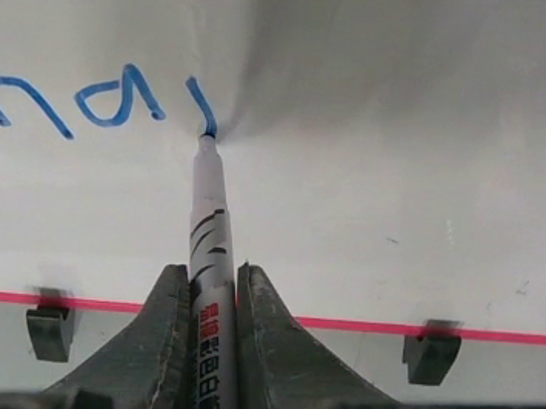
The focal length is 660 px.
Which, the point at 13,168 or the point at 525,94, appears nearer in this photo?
the point at 525,94

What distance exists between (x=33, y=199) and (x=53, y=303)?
0.065m

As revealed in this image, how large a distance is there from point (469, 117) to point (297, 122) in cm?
4.5

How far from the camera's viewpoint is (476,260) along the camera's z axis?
0.227 m

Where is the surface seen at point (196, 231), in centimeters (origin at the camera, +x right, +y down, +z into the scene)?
(-1.8, 0.6, 15.2)

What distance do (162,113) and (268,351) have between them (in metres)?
0.102

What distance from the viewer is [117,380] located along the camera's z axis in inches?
3.18

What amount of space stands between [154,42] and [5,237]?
10.4 cm

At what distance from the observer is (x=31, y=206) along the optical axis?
21.1 cm

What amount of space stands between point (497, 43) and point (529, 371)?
0.182 metres

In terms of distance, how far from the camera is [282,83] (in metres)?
0.170

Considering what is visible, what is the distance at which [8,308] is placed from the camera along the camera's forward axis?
27.4cm

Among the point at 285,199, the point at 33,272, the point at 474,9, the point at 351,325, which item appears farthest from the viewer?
the point at 351,325

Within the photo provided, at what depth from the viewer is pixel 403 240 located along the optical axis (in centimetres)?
22.0

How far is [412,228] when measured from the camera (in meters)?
0.215

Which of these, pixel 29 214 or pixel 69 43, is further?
pixel 29 214

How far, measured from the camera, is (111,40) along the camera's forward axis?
0.160 meters

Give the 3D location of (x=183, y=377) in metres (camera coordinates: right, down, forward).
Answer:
(-0.012, 0.023, 0.086)

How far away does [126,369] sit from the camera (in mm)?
85

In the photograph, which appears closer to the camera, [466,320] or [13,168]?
[13,168]

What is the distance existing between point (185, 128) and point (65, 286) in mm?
101

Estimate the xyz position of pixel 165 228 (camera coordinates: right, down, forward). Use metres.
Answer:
(-0.036, 0.008, 0.218)

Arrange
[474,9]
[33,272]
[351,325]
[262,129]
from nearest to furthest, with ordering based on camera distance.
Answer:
[474,9] → [262,129] → [33,272] → [351,325]
